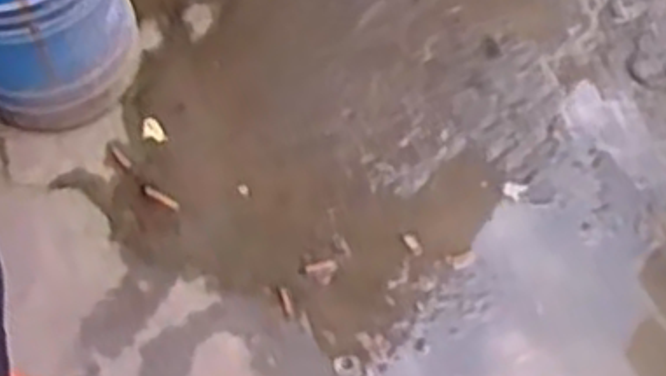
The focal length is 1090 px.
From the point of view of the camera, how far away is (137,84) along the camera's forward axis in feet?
5.719

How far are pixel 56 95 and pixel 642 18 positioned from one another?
94.1 cm

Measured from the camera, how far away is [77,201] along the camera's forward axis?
1690 millimetres

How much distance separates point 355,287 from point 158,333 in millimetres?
298

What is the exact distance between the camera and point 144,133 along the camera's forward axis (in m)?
1.719

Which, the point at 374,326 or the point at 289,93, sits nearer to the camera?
the point at 374,326

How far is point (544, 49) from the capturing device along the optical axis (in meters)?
1.776

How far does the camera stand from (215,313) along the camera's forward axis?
1.599m

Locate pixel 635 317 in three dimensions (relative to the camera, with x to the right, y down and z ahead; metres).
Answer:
(0.443, 0.189, 1.600)

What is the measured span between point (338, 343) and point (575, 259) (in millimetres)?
378

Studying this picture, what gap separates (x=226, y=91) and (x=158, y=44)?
14.5 centimetres

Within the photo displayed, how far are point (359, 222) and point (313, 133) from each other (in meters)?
0.175

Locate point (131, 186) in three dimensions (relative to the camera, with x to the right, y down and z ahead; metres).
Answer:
(-0.314, -0.003, 1.700)

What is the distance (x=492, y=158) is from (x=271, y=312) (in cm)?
41.7

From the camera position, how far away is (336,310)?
161.6 centimetres

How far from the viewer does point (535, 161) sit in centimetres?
168.9

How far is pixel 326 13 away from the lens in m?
1.822

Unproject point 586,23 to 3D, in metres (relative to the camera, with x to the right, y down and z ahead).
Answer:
(0.415, -0.269, 1.782)

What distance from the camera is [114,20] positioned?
1589 mm
